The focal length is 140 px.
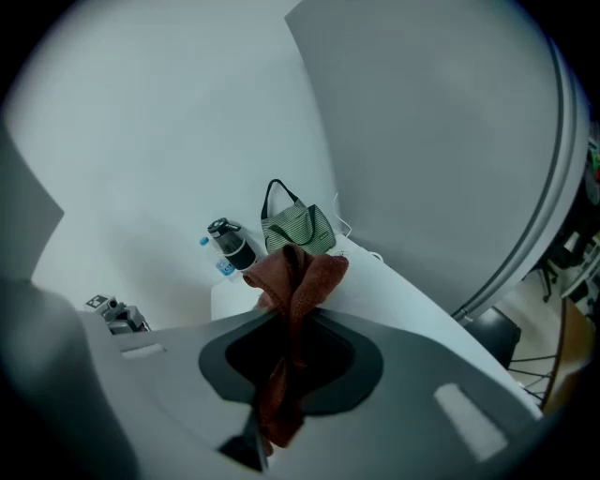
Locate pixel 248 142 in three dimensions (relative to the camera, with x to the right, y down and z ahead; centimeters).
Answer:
(-15.5, -29.6, 37.8)

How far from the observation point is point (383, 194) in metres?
0.328

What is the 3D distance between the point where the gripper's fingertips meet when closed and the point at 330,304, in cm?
29.4

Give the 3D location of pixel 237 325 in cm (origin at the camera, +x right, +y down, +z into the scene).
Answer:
(-3.6, 5.2, 7.1)

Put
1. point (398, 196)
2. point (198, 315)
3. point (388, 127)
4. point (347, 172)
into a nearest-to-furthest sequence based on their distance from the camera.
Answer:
point (388, 127), point (398, 196), point (347, 172), point (198, 315)

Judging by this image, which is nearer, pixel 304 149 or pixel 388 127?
pixel 388 127

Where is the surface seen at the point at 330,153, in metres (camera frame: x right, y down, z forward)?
(0.125, -0.332, 0.505)

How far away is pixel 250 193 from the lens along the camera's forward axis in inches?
18.02

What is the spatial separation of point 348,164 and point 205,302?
2.668 feet

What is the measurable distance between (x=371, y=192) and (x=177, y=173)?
0.570m

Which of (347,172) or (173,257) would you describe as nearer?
(347,172)

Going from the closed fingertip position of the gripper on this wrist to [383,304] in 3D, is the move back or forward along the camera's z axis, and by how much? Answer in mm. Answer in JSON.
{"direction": "forward", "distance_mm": 204}

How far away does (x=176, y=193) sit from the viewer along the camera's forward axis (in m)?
0.351

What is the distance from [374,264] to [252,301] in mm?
420

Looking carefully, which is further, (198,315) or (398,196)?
(198,315)

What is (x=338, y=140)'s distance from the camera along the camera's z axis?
0.329 metres

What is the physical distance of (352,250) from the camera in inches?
18.91

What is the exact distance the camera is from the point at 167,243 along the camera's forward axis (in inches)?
15.72

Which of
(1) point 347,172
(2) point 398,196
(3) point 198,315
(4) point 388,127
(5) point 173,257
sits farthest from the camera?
(3) point 198,315

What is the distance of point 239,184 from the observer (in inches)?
16.85

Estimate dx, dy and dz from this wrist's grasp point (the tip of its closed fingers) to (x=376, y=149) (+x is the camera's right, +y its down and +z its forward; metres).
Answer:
(0.186, -0.256, 0.166)

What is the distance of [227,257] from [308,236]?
0.283 metres

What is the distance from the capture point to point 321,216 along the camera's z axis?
1.475 ft

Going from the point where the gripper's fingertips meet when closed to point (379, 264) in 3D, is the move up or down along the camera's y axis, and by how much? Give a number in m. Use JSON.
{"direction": "down", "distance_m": 0.032}

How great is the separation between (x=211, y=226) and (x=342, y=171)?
0.437 m

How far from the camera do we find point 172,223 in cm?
38.2

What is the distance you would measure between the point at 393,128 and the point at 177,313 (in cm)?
103.8
